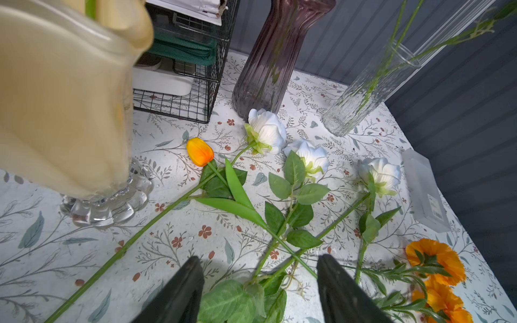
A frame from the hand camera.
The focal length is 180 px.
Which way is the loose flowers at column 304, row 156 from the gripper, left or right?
right
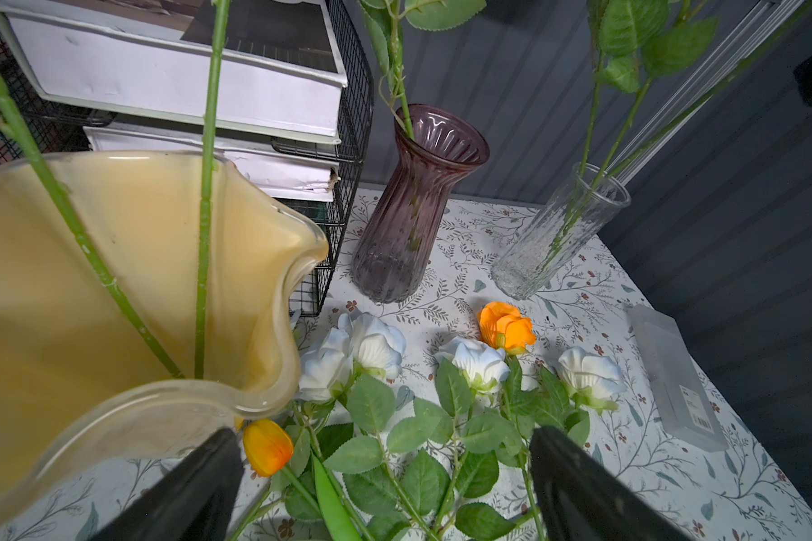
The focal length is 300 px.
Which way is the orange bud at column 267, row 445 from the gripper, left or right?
left
